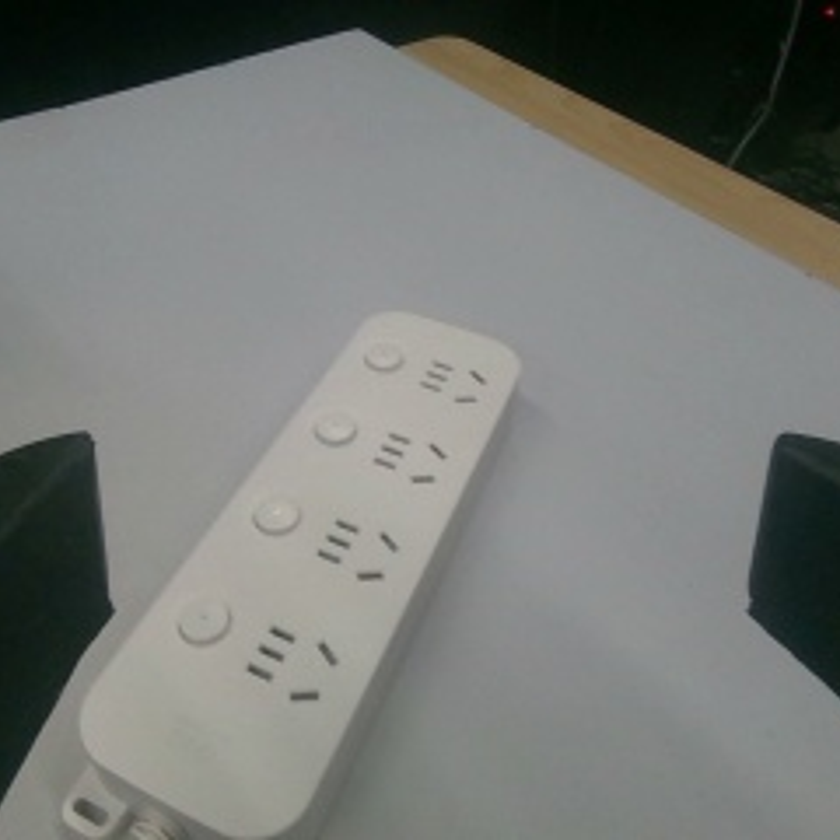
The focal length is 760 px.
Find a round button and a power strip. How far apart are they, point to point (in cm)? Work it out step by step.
Round button: at (204, 614), depth ~ 22.0 cm
Power strip: at (236, 691), depth ~ 20.6 cm
Offset across the image ~ 2.1 cm
Depth offset = 22.0 - 20.6 = 1.4 cm
Distance = sqrt(offset across the image**2 + depth offset**2) = sqrt(2.1**2 + 1.4**2) = 2.5 cm
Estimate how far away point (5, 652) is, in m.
0.070
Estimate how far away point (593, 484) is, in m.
0.300
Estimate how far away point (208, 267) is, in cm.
39.0
